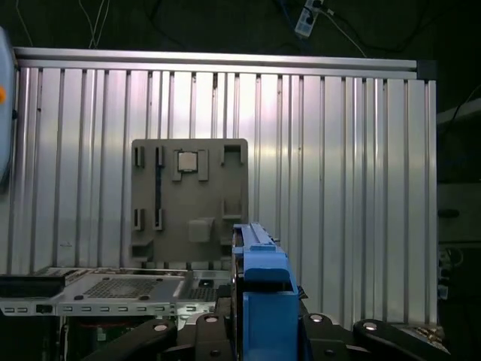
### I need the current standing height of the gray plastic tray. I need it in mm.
145

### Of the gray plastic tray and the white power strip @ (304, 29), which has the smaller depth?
gray plastic tray

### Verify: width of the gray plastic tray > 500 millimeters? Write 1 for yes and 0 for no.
0

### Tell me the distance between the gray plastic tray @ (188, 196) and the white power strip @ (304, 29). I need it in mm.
1219

